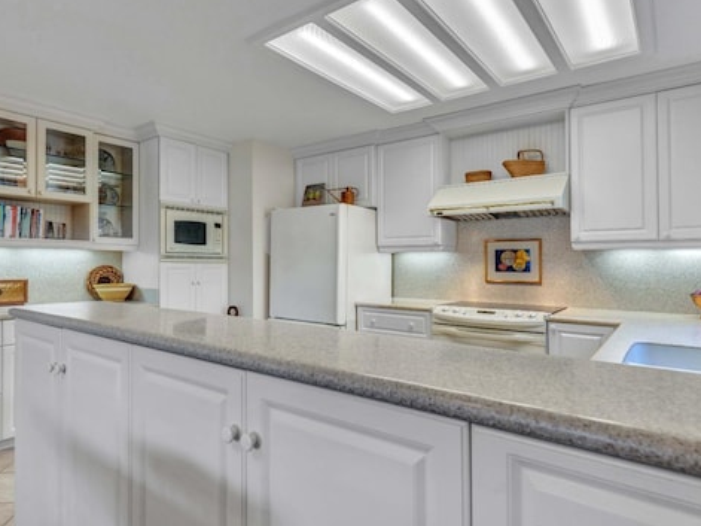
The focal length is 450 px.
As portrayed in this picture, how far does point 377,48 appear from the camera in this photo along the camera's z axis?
2.49 metres

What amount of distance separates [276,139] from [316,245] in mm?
1138

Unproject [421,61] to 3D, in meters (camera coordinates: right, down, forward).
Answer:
(0.41, -1.17, 2.68)

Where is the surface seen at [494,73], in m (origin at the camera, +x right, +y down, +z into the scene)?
(0.88, -1.17, 2.85)

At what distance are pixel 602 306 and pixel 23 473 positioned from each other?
3.51 metres

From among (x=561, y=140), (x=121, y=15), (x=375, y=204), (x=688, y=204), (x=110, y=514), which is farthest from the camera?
(x=375, y=204)

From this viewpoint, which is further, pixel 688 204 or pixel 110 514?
pixel 688 204

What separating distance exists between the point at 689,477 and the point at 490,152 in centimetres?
359

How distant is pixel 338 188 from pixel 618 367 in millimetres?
3718

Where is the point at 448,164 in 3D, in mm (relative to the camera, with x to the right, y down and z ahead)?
(840, -846, 3948)

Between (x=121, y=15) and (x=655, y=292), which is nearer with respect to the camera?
(x=121, y=15)

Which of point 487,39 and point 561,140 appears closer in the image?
point 487,39

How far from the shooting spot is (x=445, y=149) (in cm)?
389

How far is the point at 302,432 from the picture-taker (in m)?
0.83

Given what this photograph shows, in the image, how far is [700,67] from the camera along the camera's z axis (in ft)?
9.06

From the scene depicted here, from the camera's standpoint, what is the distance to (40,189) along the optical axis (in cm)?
326

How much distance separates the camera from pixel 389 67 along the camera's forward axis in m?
2.68

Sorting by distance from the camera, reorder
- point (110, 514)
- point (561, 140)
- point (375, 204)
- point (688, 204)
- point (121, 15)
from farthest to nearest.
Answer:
point (375, 204) > point (561, 140) > point (688, 204) > point (121, 15) > point (110, 514)

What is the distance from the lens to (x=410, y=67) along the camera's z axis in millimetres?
2736

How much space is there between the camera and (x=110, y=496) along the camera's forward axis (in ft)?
3.95

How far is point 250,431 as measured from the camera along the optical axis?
905mm

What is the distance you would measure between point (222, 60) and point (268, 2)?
2.23ft

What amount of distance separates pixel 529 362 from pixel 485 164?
10.6 feet
